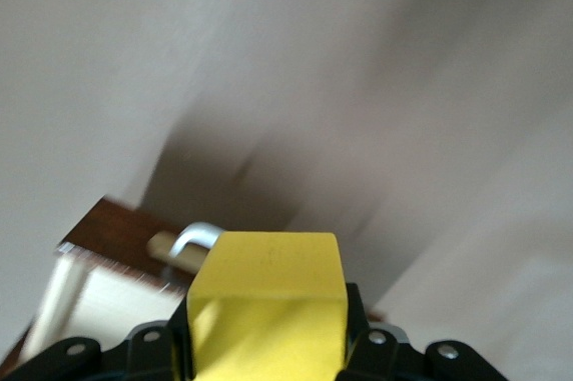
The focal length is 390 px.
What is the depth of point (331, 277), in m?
0.137
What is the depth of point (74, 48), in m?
0.402
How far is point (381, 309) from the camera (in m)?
0.574
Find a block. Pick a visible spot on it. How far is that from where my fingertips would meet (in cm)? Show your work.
Where the fingertips would meet: at (277, 304), depth ~ 16.4 cm
Block: at (267, 294), depth ~ 12.6 cm
Ahead = object depth - fingertip depth = 12.6 - 16.4 = -3.8 cm
Right of the fingertips ~ -0.1 cm
Down from the fingertips ~ -1.7 cm
Total distance = sqrt(ahead**2 + right**2 + down**2) = sqrt((-3.8)**2 + (-0.1)**2 + (-1.7)**2) = 4.2 cm
